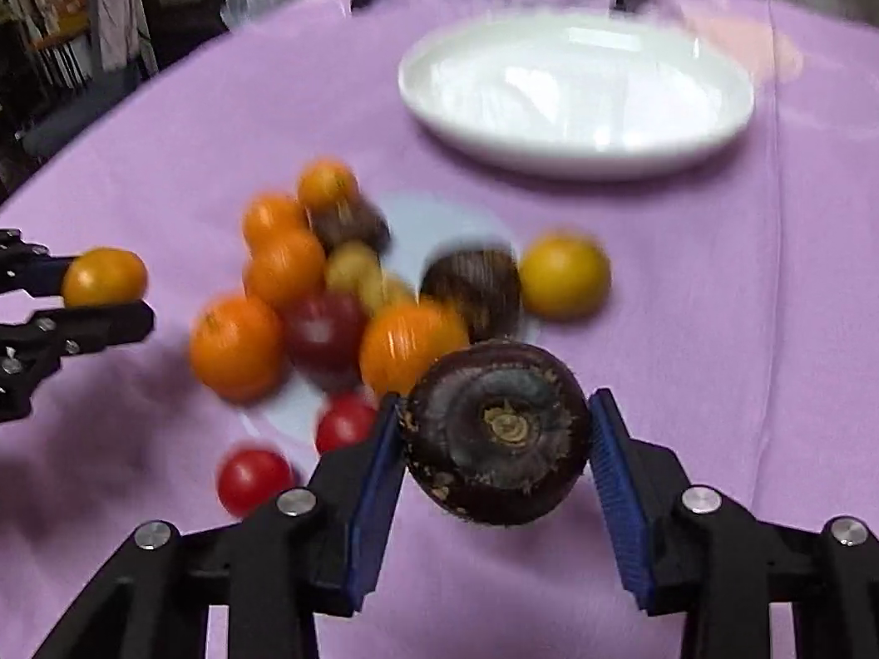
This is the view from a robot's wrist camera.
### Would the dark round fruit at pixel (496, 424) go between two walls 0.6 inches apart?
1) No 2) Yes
1)

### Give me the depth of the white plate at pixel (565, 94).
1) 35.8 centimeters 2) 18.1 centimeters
1)

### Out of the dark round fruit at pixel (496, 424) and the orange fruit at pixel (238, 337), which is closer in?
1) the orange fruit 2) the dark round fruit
2)

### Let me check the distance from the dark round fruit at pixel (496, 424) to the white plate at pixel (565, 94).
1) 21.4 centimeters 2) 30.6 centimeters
2)

